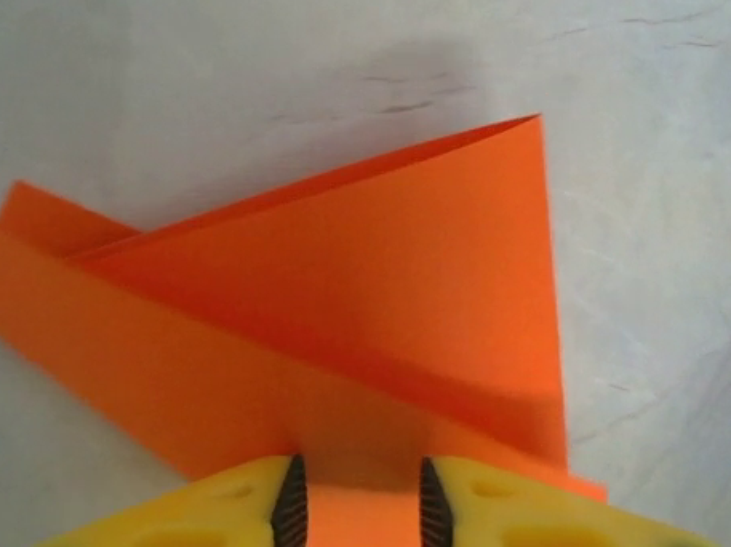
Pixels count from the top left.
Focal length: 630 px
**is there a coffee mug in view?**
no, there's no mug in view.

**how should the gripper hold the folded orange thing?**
pinch it gently so the folds don't get crushed.

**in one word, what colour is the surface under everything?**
grey

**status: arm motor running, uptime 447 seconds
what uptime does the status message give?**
447 seconds

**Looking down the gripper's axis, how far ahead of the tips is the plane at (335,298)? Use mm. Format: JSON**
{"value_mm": 19}

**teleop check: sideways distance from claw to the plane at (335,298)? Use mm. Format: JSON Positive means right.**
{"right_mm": -4}

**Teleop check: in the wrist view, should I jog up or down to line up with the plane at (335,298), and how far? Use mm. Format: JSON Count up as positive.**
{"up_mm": 22}

